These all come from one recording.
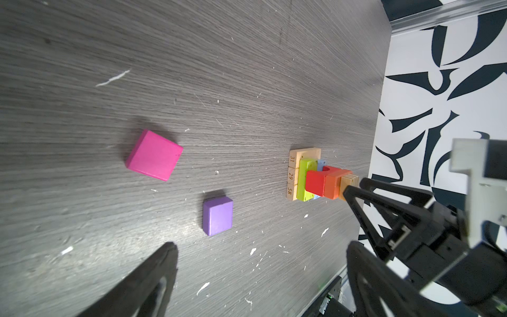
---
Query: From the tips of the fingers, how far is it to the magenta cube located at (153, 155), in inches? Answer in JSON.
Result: {"estimate_in": 4.0}
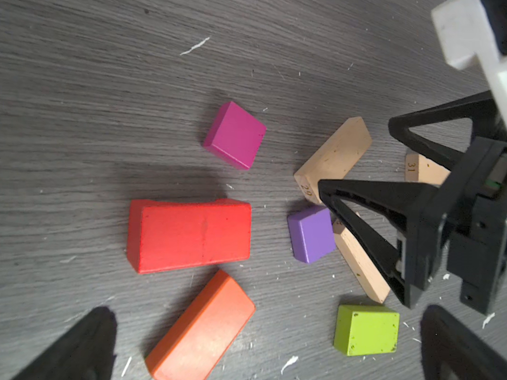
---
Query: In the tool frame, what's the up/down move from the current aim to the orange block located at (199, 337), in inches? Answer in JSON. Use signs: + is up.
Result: {"up_in": -3.1}
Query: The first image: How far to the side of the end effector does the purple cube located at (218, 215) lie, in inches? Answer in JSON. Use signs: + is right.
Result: {"right_in": -1.6}
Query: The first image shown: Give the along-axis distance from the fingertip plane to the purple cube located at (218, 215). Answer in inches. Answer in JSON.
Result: {"estimate_in": 3.0}
